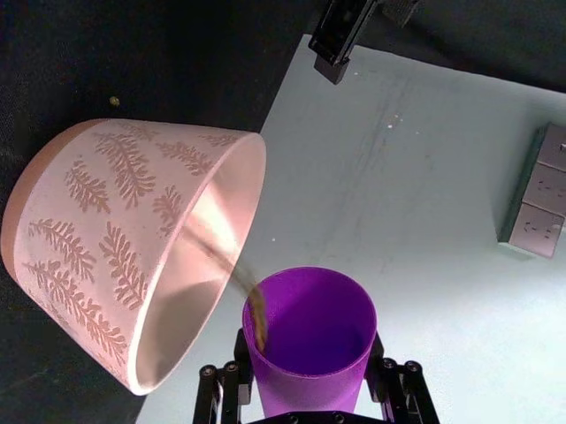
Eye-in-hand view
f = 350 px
Of the two, the point at 373,177 and the thin stream located at 254,309, the one nearest the camera is the thin stream located at 254,309.
With the point at 273,323 set to zero depth, the point at 489,161 sits at 57.4 centimetres.
From the lens, the point at 294,262 is about 74.0 centimetres away.
From the camera's viewpoint, the closer of the point at 94,374 and the point at 256,264 is the point at 94,374.
The photo places the point at 384,343 at a depth of 71.1 centimetres.
